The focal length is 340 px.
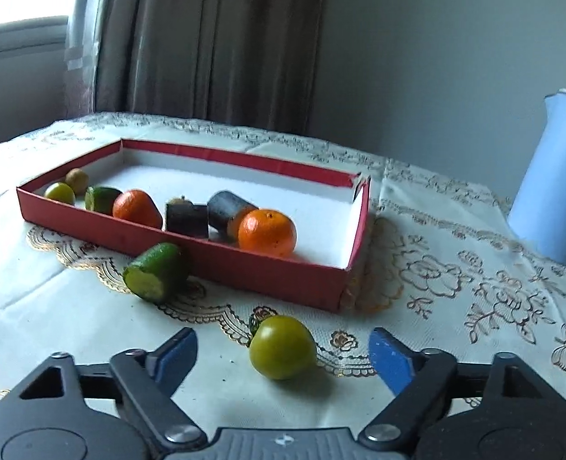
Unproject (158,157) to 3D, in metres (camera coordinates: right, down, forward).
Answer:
(-0.157, -0.093, 0.406)

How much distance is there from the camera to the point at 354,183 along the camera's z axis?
1.203 feet

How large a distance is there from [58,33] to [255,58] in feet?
2.192

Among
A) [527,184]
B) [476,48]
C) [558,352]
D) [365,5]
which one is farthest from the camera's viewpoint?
[365,5]

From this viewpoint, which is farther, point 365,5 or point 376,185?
point 365,5

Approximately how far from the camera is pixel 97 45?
67.1 cm

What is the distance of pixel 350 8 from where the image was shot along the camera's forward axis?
1071mm

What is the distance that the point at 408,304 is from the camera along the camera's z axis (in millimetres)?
239

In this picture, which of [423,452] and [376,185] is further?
[376,185]

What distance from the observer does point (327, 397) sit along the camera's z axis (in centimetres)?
16.1

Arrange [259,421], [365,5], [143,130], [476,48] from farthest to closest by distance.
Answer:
1. [365,5]
2. [476,48]
3. [143,130]
4. [259,421]

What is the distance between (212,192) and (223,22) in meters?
0.795

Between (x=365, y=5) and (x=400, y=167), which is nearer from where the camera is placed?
(x=400, y=167)

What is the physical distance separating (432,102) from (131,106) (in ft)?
2.975

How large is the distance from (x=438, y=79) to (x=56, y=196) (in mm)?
1092

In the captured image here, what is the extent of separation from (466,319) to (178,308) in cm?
21.0

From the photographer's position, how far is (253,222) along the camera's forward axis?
249 millimetres

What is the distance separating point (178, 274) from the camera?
0.207 meters

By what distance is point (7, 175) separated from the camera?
35.5cm

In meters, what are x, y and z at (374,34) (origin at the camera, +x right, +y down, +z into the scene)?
(0.326, -0.703, 1.048)

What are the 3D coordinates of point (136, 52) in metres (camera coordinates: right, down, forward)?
(-0.373, -0.462, 0.735)

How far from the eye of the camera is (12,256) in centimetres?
21.9

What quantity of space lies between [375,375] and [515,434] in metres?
0.138
